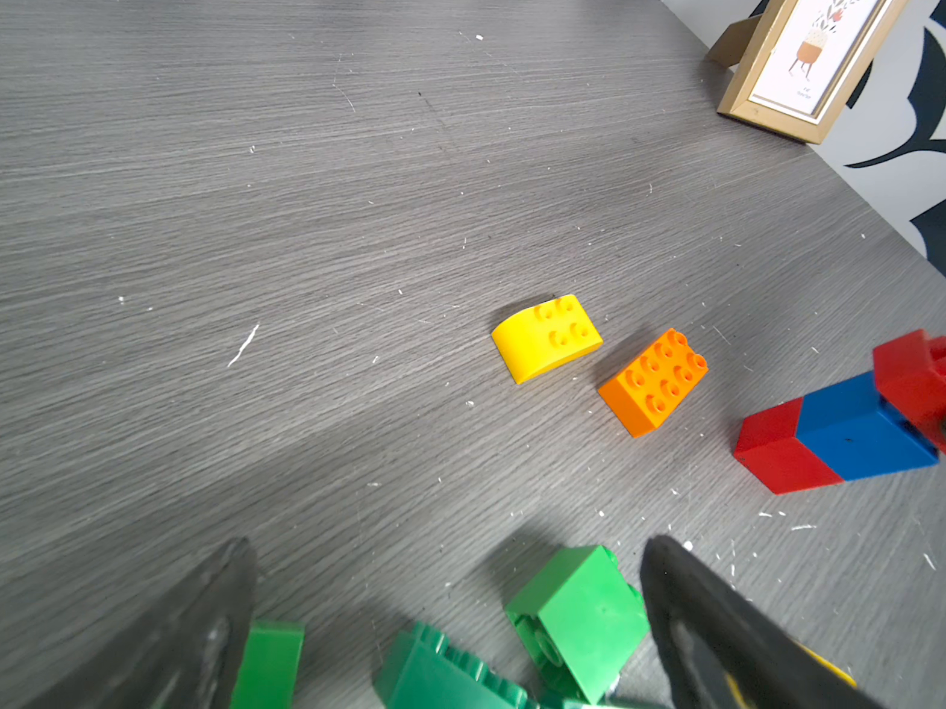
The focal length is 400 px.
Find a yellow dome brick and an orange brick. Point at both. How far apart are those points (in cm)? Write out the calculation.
Yellow dome brick: at (544, 337), depth ≈ 22.0 cm
Orange brick: at (654, 381), depth ≈ 22.5 cm
Offset across the image ≈ 6.6 cm
Depth offset = 22.5 − 22.0 = 0.5 cm
Total distance = √(offset across the image² + depth offset²) = √(6.6² + 0.5²) = 6.6 cm
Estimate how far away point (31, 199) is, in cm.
19.3
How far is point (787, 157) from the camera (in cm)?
48.3
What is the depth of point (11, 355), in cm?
16.2
